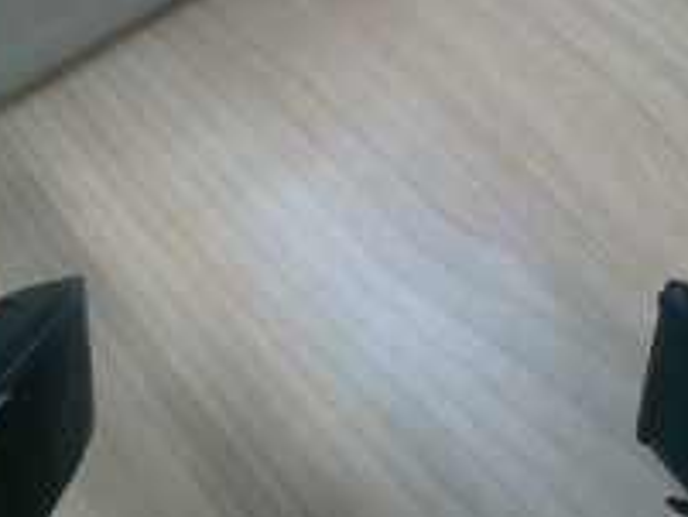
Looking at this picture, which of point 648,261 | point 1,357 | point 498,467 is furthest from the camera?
point 648,261

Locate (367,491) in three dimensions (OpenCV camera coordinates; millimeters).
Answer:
(4, 43, 137)

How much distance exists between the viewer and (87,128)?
0.616ft

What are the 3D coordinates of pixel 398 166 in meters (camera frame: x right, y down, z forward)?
(0.012, -0.022, 0.178)

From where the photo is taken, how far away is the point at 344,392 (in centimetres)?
14.8

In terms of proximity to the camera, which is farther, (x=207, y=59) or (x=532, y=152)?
(x=207, y=59)

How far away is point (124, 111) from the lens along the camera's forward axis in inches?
7.48

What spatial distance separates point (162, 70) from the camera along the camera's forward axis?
0.648 ft

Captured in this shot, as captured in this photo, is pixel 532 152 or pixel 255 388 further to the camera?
pixel 532 152

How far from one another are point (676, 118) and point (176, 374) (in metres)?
0.13

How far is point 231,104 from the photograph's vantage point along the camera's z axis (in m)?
0.19

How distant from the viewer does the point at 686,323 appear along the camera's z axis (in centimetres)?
9.1

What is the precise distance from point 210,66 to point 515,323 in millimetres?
104

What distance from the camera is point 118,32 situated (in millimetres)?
200

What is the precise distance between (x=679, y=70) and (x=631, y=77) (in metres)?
0.01

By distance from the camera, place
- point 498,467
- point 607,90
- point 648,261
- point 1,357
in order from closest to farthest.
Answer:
point 1,357
point 498,467
point 648,261
point 607,90

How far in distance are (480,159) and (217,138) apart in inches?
2.52

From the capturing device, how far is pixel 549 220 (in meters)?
0.17

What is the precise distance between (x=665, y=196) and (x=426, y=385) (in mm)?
71

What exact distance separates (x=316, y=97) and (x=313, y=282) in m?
0.05

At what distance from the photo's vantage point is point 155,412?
0.15 metres

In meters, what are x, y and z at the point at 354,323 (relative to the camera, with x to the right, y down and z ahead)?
(0.002, 0.014, 0.156)
